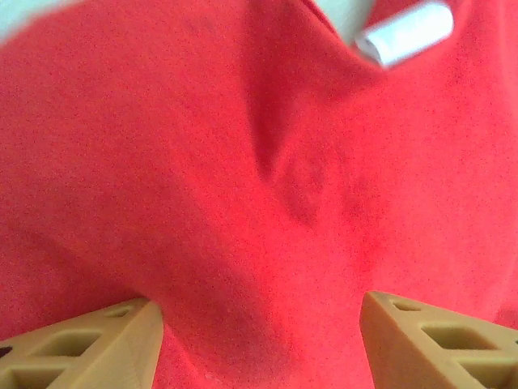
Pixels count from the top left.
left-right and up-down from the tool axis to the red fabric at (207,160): Left: 0.6 in / up: 1.5 in.
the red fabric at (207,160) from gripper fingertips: 1.8 in.
